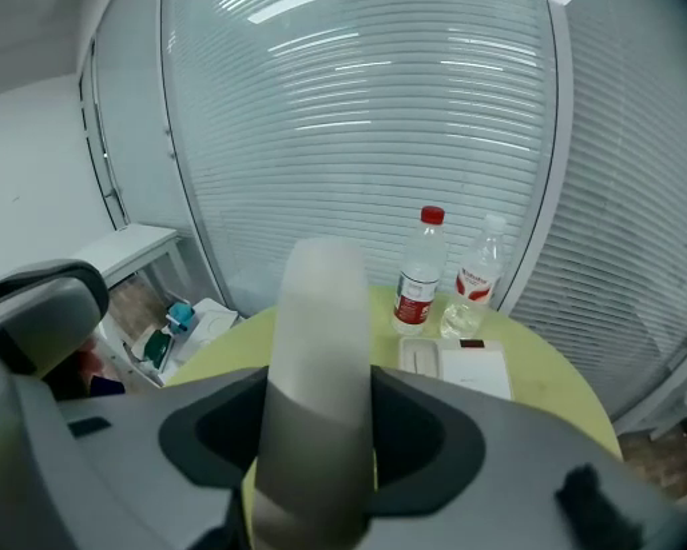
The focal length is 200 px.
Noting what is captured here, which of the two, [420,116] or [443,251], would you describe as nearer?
[443,251]

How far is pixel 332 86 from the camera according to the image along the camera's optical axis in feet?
1.10

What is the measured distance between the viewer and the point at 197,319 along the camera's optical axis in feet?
2.21

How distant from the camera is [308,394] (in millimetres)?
90

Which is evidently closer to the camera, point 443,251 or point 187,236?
point 443,251

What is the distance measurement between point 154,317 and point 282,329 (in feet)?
6.29

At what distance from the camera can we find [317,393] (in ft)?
0.30

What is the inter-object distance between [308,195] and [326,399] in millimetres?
506

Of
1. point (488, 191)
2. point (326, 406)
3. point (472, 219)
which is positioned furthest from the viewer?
point (472, 219)

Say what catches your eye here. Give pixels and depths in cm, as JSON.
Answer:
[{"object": "handset", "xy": [316, 383], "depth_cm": 9.3}]

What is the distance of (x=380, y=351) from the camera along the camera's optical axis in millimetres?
343

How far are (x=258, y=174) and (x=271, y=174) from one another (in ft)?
0.17

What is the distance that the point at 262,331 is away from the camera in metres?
0.37

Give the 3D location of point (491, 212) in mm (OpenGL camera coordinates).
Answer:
(313, 126, -372)

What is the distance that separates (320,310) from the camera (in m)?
0.11

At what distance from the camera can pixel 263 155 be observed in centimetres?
47.8

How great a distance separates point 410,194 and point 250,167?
455 millimetres

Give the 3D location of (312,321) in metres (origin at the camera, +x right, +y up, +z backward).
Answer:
(-0.017, -0.025, -0.106)
